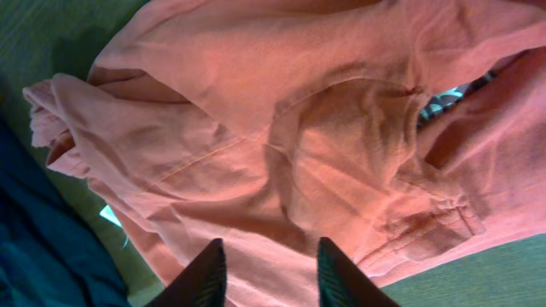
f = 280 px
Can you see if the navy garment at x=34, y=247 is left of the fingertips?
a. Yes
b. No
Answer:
a
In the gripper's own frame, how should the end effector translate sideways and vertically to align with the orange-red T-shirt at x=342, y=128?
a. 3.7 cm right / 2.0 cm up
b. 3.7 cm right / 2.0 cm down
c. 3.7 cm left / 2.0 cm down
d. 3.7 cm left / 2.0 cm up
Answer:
a
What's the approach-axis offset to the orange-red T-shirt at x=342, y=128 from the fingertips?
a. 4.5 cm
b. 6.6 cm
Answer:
b
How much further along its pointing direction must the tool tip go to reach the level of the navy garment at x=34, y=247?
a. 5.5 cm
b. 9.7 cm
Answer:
b
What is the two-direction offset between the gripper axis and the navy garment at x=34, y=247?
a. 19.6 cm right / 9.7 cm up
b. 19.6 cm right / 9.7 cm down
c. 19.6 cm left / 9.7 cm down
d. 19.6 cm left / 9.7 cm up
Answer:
c
